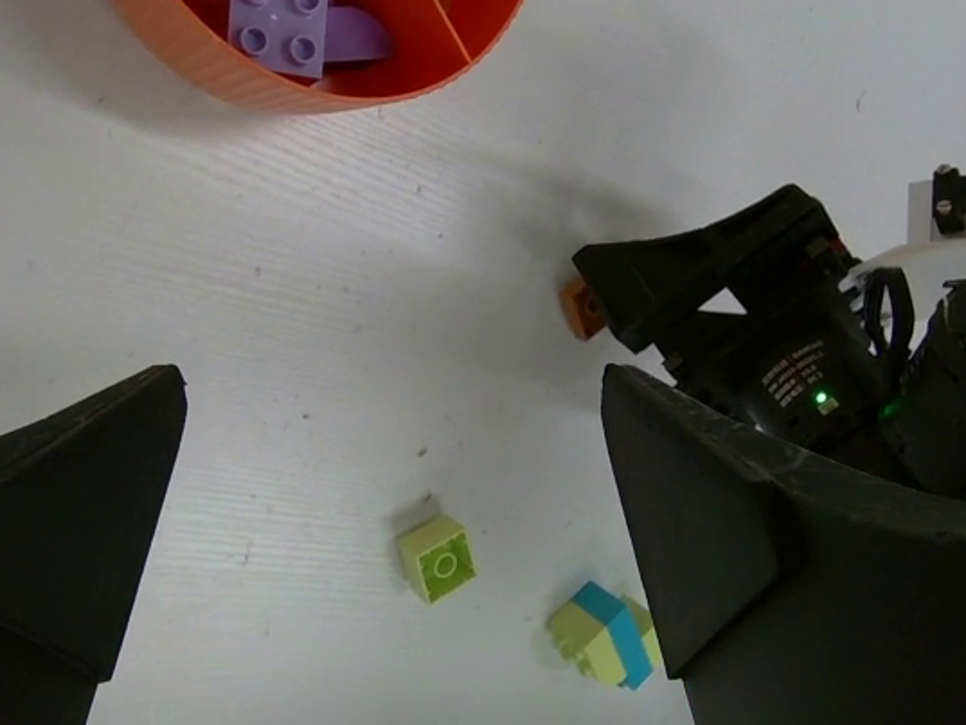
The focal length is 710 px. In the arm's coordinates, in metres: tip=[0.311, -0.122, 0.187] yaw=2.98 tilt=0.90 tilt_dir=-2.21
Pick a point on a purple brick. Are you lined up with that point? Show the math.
Purple brick: pixel (279, 17)
Going straight down, the gripper lands at: (196, 299)
Error right in the image ~ 0.011 m
Error up in the image ~ 0.098 m
Image right, in the arm's axes = (cos(yaw), sin(yaw)) = (cos(2.98), sin(2.98)) = (-0.987, 0.161)
Image up, in the arm's axes = (-sin(yaw), cos(yaw)) = (-0.161, -0.987)
Move = error right * image right + error up * image up = 0.011 * (-0.987, 0.161) + 0.098 * (-0.161, -0.987) = (-0.027, -0.095) m
New position = tip + move = (0.311, -0.122) + (-0.027, -0.095) = (0.284, -0.217) m
Distance to move = sqrt((-0.027)**2 + (-0.095)**2) = 0.099 m
Lined up (within 0.02 m)? 0.099 >= 0.02, so no
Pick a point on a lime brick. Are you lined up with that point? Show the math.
Lime brick: pixel (439, 554)
Going straight down, the gripper lands at: (196, 299)
Error right in the image ~ 0.113 m
Error up in the image ~ -0.139 m
Image right, in the arm's axes = (cos(yaw), sin(yaw)) = (cos(2.98), sin(2.98)) = (-0.987, 0.161)
Image up, in the arm's axes = (-sin(yaw), cos(yaw)) = (-0.161, -0.987)
Move = error right * image right + error up * image up = 0.113 * (-0.987, 0.161) + (-0.139) * (-0.161, -0.987) = (-0.089, 0.155) m
New position = tip + move = (0.311, -0.122) + (-0.089, 0.155) = (0.222, 0.033) m
Distance to move = sqrt((-0.089)**2 + 0.155**2) = 0.179 m
Lined up (within 0.02 m)? 0.179 >= 0.02, so no
